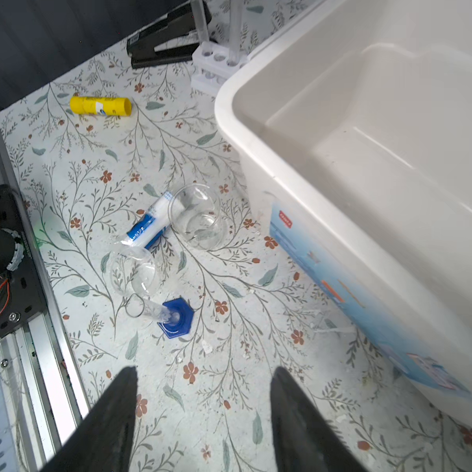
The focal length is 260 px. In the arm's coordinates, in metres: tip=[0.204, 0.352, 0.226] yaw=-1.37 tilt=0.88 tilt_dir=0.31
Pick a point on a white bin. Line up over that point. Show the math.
White bin: at (404, 118)
Where the gripper would land: (228, 361)
Error right in the picture: about 0.214 m
Error up in the picture: about 0.234 m
Picture right, in the arm's axes = (cos(yaw), sin(yaw)) = (cos(-1.37), sin(-1.37)) = (0.199, -0.980)
Picture up, in the arm's axes = (-sin(yaw), cos(yaw)) = (0.980, 0.199)
Move = error right * picture right + error up * picture up = 0.214 * (0.199, -0.980) + 0.234 * (0.980, 0.199) = (0.272, -0.163) m
Goal = tip + move = (0.204, 0.352) + (0.272, -0.163) = (0.476, 0.189) m
Distance to move = sqrt(0.272^2 + (-0.163)^2) = 0.317 m
Lined up before the move (within 0.02 m)? 0.317 >= 0.02, so no
